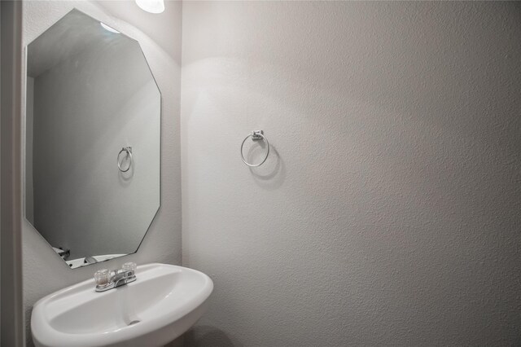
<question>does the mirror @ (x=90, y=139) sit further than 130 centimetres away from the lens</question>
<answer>no</answer>
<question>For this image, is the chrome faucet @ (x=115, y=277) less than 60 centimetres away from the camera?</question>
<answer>no</answer>
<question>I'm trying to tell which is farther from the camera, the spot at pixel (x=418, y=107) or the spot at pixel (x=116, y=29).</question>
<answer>the spot at pixel (x=116, y=29)</answer>
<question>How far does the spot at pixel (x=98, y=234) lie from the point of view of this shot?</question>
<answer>103.3 centimetres</answer>
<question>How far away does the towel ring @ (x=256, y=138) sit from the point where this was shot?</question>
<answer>114.4 centimetres</answer>
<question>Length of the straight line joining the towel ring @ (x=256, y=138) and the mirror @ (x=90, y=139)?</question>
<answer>65.3 centimetres</answer>
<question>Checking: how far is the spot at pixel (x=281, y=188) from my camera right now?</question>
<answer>111.7 centimetres</answer>
